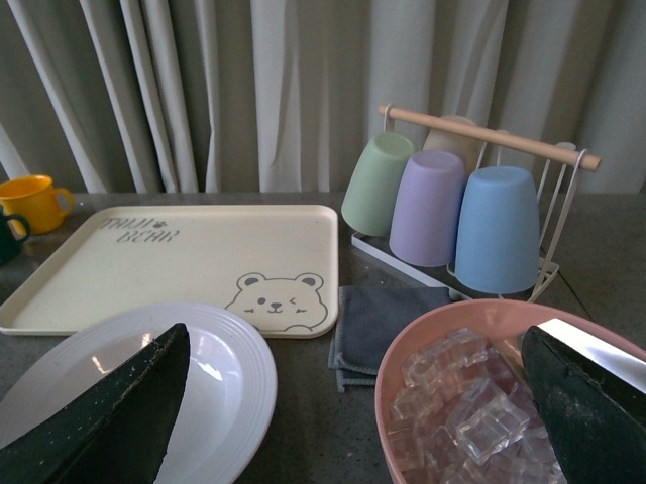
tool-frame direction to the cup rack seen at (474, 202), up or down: down
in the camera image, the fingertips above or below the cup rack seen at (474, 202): below
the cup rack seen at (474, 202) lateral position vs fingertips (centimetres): right: 13
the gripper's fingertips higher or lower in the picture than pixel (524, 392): higher
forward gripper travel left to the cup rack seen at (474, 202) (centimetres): 26
